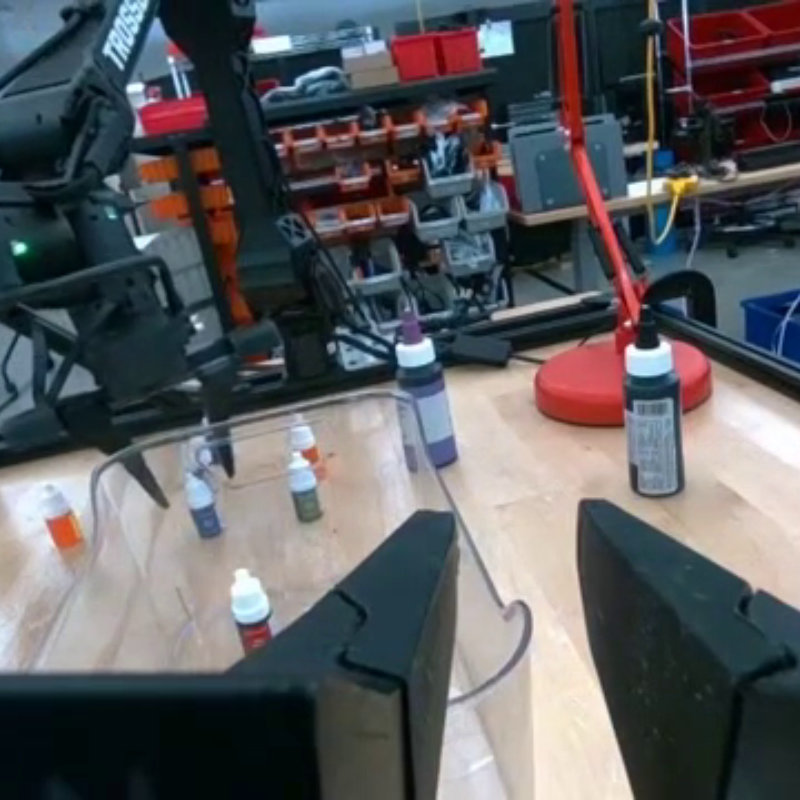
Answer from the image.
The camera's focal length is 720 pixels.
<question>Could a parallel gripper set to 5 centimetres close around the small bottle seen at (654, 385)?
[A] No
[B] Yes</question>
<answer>B</answer>
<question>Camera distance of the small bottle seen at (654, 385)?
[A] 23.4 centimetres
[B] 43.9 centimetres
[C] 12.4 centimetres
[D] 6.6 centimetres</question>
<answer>B</answer>
